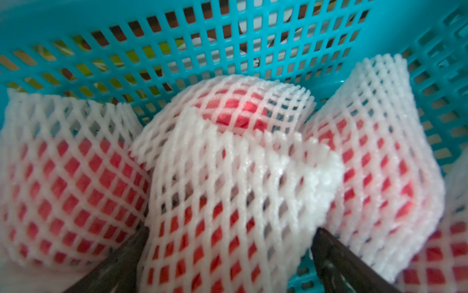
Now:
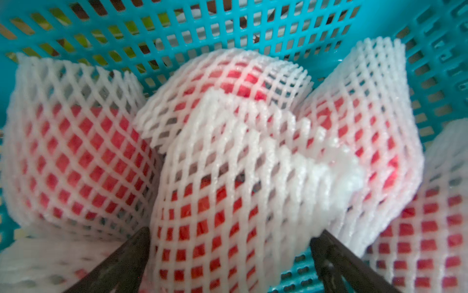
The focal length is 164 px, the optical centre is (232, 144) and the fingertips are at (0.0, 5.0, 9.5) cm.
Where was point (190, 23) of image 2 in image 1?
[191, 51]
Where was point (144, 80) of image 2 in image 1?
[144, 106]
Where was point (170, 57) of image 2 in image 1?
[171, 83]
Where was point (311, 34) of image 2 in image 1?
[312, 57]
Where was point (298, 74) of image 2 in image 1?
[301, 95]
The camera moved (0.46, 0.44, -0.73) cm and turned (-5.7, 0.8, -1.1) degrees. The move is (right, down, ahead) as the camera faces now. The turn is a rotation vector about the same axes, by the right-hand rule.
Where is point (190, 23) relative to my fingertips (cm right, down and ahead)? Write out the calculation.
Same point in image 1: (191, 51)
Lens distortion: small
With the camera's turn undone = (191, 51) rotated by (5.7, -0.8, 1.1) degrees = (188, 27)
Shift in y = 27 - 23 = 4 px, too small to triangulate
Depth: about 10.6 cm
Right of the camera: about -2.7 cm
Down from the camera: about -7.3 cm
Offset = (right, down, depth) - fingertips = (-2.7, -7.3, 10.6) - (0.0, 5.0, 9.5) = (-2.7, -12.3, 1.1) cm
Between the fingers? no
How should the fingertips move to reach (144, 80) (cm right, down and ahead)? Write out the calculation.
Same point in image 1: (144, 106)
Lens distortion: small
With the camera's turn undone = (144, 106) rotated by (5.7, -0.8, 1.1) degrees = (139, 86)
Shift in y = 86 - 80 = 6 px, too small to triangulate
Depth: about 13.5 cm
Right of the camera: about -7.3 cm
Down from the camera: about -4.9 cm
Offset = (right, down, depth) - fingertips = (-7.3, -4.9, 13.5) - (0.0, 5.0, 9.5) = (-7.3, -9.9, 4.0) cm
Between the fingers? no
